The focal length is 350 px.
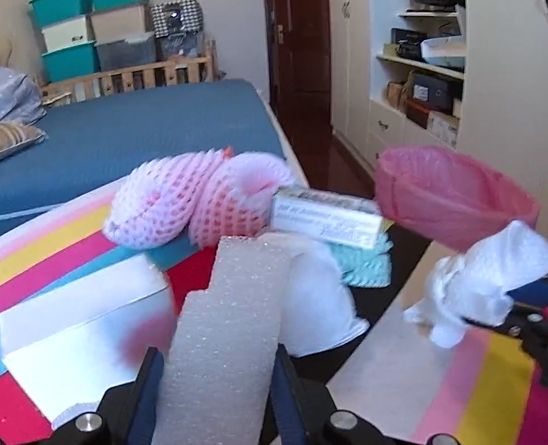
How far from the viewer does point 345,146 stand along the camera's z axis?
2698 millimetres

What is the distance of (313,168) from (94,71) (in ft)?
7.50

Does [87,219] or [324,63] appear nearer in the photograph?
[87,219]

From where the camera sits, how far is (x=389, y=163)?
0.42 m

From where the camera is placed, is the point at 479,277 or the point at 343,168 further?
the point at 343,168

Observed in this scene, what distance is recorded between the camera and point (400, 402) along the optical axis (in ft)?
0.57

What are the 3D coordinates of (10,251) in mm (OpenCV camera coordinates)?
(-275, 23, 289)

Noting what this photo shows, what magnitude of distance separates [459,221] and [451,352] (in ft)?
0.55

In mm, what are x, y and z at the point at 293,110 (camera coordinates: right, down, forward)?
(250, -1300, 3884)

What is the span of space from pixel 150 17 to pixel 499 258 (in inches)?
134.60

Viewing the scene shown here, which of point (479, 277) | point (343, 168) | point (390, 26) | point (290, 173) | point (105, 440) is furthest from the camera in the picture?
point (343, 168)

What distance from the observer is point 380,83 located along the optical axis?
2021mm

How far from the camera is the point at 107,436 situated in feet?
0.20

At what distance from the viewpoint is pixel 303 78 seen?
3.71 metres

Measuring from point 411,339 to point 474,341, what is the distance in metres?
0.05

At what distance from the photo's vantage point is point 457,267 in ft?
0.60

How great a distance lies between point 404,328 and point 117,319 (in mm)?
187

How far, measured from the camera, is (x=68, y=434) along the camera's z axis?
5.8 centimetres

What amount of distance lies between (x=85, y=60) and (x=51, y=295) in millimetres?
3496

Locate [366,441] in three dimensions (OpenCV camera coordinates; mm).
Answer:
(23, 49, 66)

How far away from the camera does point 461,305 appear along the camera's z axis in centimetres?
17.1

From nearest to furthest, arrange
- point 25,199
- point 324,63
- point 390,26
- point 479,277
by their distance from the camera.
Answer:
point 479,277 → point 25,199 → point 390,26 → point 324,63

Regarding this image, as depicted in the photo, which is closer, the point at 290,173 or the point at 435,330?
the point at 435,330
